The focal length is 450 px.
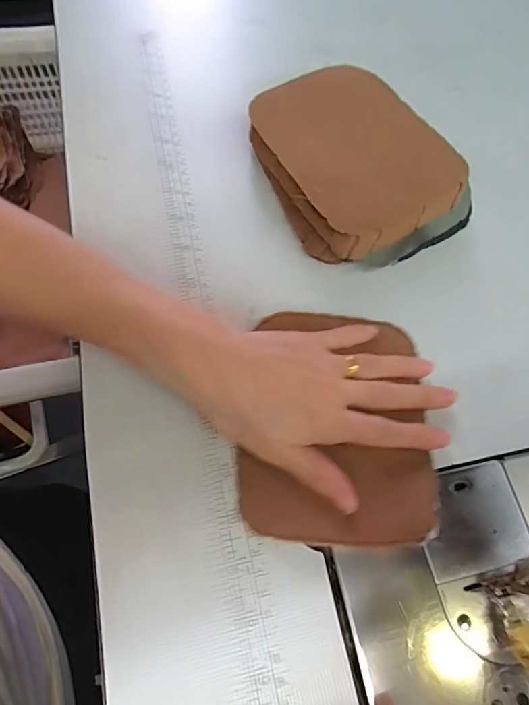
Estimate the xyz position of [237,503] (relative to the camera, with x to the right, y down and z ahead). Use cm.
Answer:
(-1.5, 8.6, 25.3)

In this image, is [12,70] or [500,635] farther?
[12,70]

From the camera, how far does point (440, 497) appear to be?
0.262m

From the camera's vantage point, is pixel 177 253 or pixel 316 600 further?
pixel 177 253

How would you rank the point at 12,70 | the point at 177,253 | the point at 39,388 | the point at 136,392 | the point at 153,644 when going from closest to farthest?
the point at 153,644 → the point at 136,392 → the point at 177,253 → the point at 39,388 → the point at 12,70

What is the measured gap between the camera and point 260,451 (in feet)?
0.810

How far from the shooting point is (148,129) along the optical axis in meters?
0.357

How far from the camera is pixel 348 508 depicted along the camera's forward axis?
9.70 inches

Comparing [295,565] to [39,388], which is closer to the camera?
[295,565]

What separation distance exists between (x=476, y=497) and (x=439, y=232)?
0.606 ft

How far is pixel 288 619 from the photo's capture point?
0.233m

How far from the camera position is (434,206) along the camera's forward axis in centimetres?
31.8

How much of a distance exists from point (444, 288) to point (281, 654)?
0.830ft

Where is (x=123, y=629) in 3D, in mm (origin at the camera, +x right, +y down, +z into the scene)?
(-70, 139, 223)

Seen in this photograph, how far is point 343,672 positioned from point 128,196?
1.067 ft

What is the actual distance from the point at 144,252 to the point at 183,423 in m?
0.122

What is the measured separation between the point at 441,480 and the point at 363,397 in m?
0.067

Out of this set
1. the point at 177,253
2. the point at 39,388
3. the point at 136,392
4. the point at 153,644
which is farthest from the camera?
the point at 39,388

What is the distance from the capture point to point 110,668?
216 mm

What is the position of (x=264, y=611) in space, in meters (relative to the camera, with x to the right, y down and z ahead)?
(0.000, 0.135, 0.233)

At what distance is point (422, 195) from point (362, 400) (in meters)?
0.154

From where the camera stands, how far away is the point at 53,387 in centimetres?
37.5

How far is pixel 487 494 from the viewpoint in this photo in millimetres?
265
